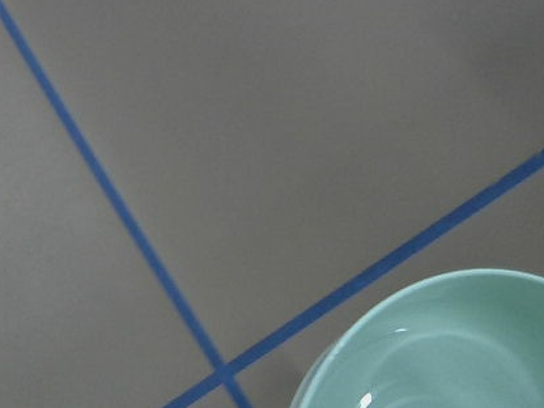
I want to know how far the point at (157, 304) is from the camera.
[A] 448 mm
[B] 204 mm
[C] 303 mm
A
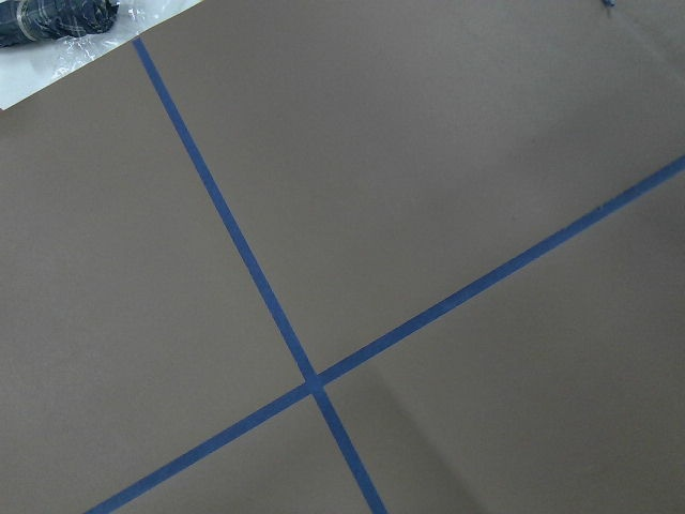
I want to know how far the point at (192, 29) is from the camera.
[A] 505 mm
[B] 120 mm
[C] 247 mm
A
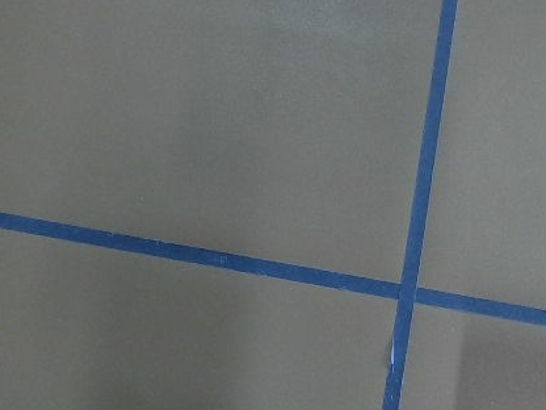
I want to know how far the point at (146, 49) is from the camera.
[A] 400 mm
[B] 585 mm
A
